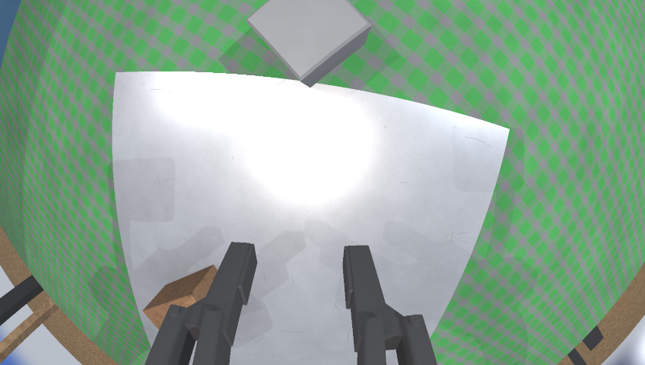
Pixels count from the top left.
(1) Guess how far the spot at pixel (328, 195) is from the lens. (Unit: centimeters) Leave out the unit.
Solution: 16.7
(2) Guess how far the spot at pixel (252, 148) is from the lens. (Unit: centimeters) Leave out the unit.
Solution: 16.2
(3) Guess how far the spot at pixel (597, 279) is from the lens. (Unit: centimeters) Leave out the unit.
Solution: 17.3
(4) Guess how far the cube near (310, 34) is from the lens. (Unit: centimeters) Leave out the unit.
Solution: 10.4
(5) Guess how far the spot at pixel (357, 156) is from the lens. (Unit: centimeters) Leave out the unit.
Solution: 15.9
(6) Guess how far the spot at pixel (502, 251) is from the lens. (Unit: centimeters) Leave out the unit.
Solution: 17.0
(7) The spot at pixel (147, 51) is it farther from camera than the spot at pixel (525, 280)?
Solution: No
